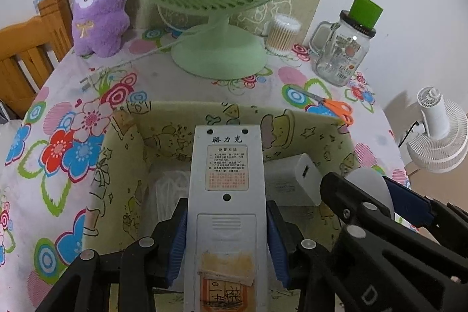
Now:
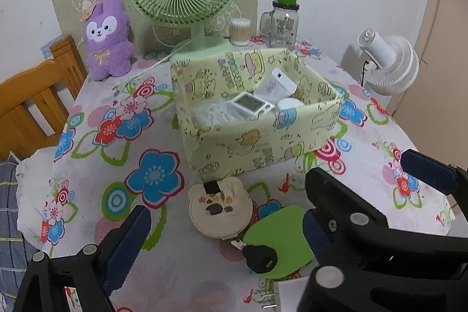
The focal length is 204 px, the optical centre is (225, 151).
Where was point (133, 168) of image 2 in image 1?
[66, 229]
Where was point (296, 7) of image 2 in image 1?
[371, 32]
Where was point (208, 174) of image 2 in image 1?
hidden
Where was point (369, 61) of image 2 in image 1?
[420, 123]
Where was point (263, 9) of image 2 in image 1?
[324, 17]
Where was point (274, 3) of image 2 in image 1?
[343, 14]
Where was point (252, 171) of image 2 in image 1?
hidden
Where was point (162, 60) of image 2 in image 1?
[162, 48]
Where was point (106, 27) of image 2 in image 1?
out of view
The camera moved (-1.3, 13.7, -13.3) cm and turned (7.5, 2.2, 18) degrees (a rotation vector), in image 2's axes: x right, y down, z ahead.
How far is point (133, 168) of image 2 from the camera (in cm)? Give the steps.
Same point in image 1: (66, 229)
Lens distortion: too large to triangulate
Depth: about 27.9 cm
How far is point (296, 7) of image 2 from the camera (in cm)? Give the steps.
Same point in image 1: (371, 32)
Lens distortion: too large to triangulate
Depth: about 40.0 cm
